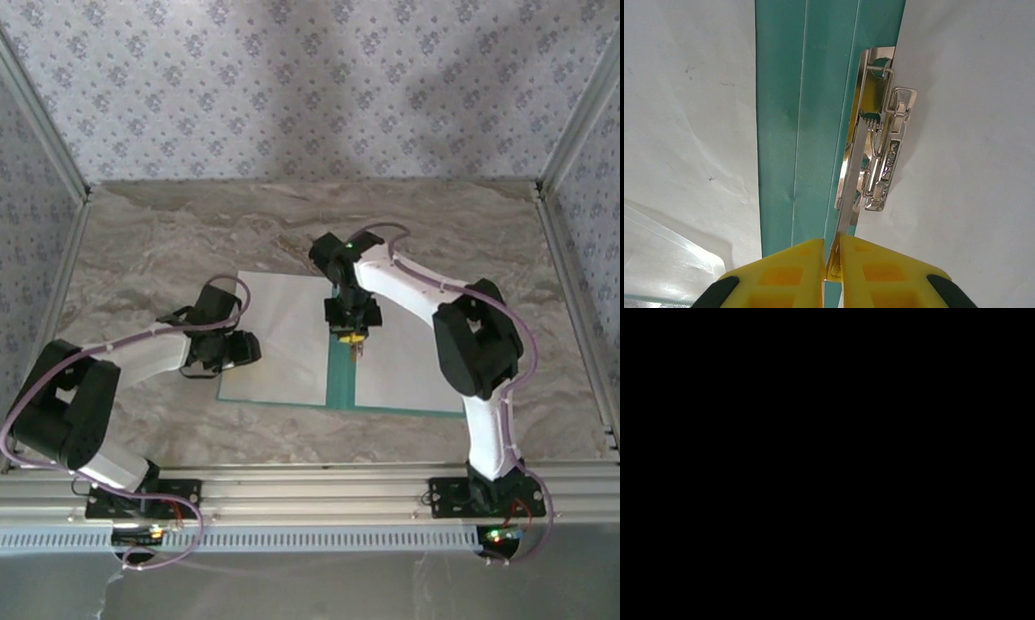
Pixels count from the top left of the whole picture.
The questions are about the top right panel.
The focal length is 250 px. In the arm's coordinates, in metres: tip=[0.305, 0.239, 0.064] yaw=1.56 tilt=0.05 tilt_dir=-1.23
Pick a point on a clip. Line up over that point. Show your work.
Clip: pixel (882, 161)
Where the gripper would land: (835, 185)
Gap right in the image ≈ 0.023 m
Gap up in the image ≈ 0.013 m
Image right, in the arm's axes = (cos(yaw), sin(yaw)) = (cos(1.56), sin(1.56)) = (0.011, 1.000)
Image up, in the arm's axes = (-sin(yaw), cos(yaw)) = (-1.000, 0.011)
Move = gap right × image right + gap up × image up = 0.023 × (0.011, 1.000) + 0.013 × (-1.000, 0.011) = (-0.013, 0.023) m
New position = tip + move = (0.305, 0.239) + (-0.013, 0.023) = (0.292, 0.262) m
Distance to move = √((-0.013)² + 0.023²) = 0.026 m
Lined up already (within 0.02 m)? 0.026 ≥ 0.02, so no
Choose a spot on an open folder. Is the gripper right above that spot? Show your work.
Open folder: pixel (794, 128)
Where the gripper would land: (835, 185)
Gap right in the image ≈ -0.020 m
Gap up in the image ≈ 0.030 m
Image right, in the arm's axes = (cos(yaw), sin(yaw)) = (cos(1.56), sin(1.56)) = (0.011, 1.000)
Image up, in the arm's axes = (-sin(yaw), cos(yaw)) = (-1.000, 0.011)
Move = gap right × image right + gap up × image up = -0.020 × (0.011, 1.000) + 0.030 × (-1.000, 0.011) = (-0.030, -0.020) m
New position = tip + move = (0.305, 0.239) + (-0.030, -0.020) = (0.275, 0.219) m
Distance to move = √((-0.030)² + (-0.020)²) = 0.036 m
Lined up (within 0.02 m)? 0.036 ≥ 0.02, so no
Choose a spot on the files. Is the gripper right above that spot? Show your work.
Files: pixel (779, 128)
Where the gripper would land: (835, 185)
Gap right in the image ≈ -0.027 m
Gap up in the image ≈ 0.031 m
Image right, in the arm's axes = (cos(yaw), sin(yaw)) = (cos(1.56), sin(1.56)) = (0.011, 1.000)
Image up, in the arm's axes = (-sin(yaw), cos(yaw)) = (-1.000, 0.011)
Move = gap right × image right + gap up × image up = -0.027 × (0.011, 1.000) + 0.031 × (-1.000, 0.011) = (-0.031, -0.027) m
New position = tip + move = (0.305, 0.239) + (-0.031, -0.027) = (0.274, 0.212) m
Distance to move = √((-0.031)² + (-0.027)²) = 0.041 m
Lined up (within 0.02 m)? 0.041 ≥ 0.02, so no
